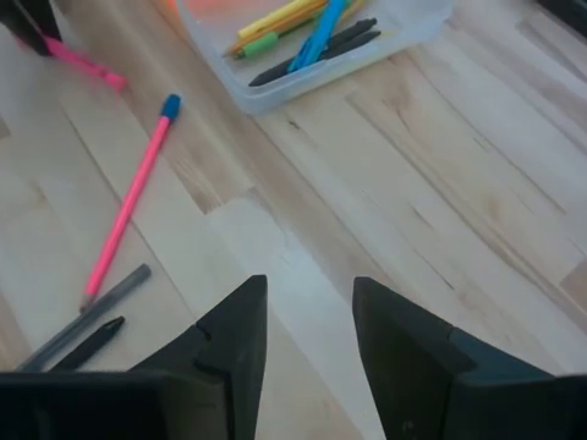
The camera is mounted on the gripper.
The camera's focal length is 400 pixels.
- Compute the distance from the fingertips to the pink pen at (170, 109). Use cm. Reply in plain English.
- Distance is 25.5 centimeters.
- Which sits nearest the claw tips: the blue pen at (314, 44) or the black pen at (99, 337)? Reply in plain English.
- It's the black pen that's closer.
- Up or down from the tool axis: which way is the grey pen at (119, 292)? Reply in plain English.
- Go down.
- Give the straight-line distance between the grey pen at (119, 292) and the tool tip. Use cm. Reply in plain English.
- 19.4 centimeters, roughly.
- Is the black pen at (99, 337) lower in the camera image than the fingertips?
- Yes.
